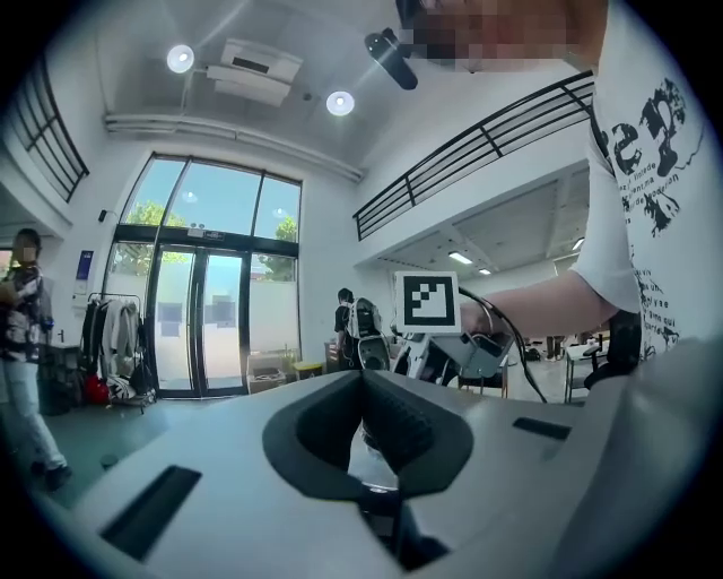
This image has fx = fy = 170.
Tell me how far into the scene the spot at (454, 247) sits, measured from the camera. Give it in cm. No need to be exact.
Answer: roughly 388 cm
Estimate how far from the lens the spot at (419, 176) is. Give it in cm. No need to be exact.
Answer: roughly 291 cm
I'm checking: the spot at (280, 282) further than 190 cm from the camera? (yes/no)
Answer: yes
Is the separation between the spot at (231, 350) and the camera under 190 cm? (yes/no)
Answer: no
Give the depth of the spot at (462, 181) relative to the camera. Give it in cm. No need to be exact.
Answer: roughly 218 cm
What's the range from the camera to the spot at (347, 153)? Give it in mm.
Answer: roughly 4076 mm
